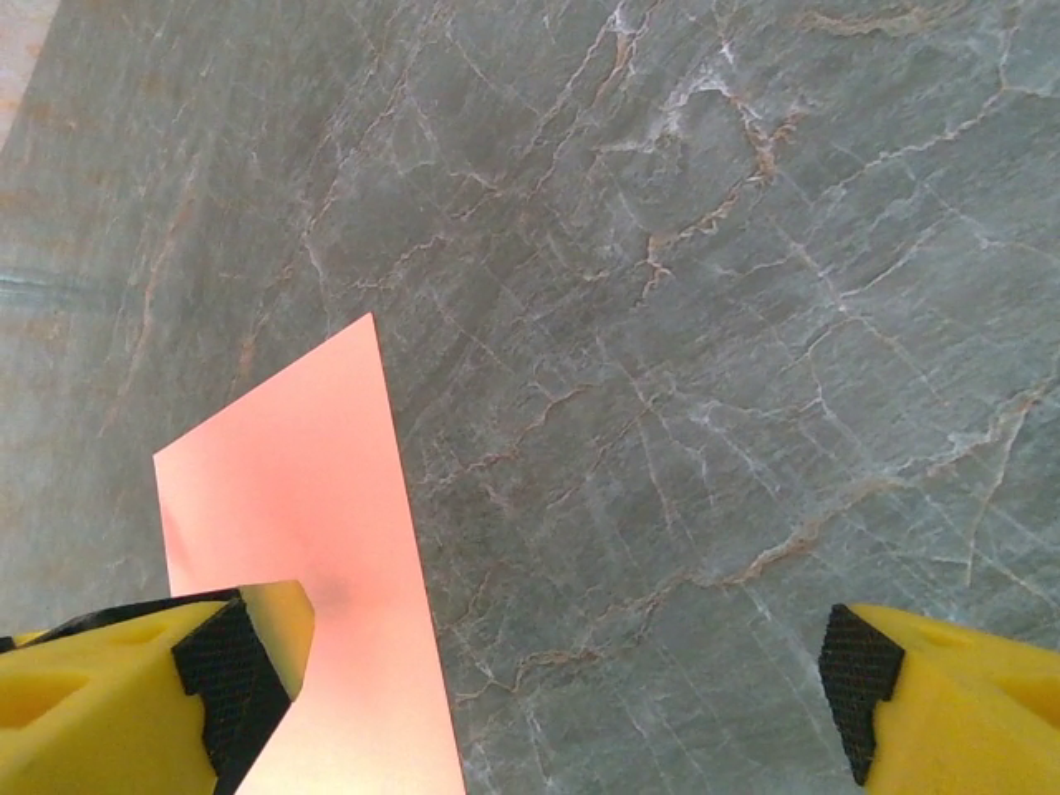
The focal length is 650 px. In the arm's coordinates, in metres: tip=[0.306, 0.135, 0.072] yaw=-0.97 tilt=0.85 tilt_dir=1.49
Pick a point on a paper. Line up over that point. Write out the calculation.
Paper: at (285, 487)
Spot straight below the gripper: (719, 566)
Gap right in the image: about -0.176 m
Gap up in the image: about 0.005 m
Image right, in the arm's axes = (cos(yaw), sin(yaw)) = (cos(-0.97), sin(-0.97)) = (0.565, -0.825)
Image up, in the arm's axes = (-sin(yaw), cos(yaw)) = (0.825, 0.565)
Move = gap right * image right + gap up * image up = -0.176 * (0.565, -0.825) + 0.005 * (0.825, 0.565) = (-0.095, 0.148) m
Goal = tip + move = (0.306, 0.135) + (-0.095, 0.148) = (0.211, 0.283) m
Distance to move = sqrt((-0.095)^2 + 0.148^2) = 0.176 m
Lined up before the move (within 0.02 m)? 0.176 >= 0.02, so no
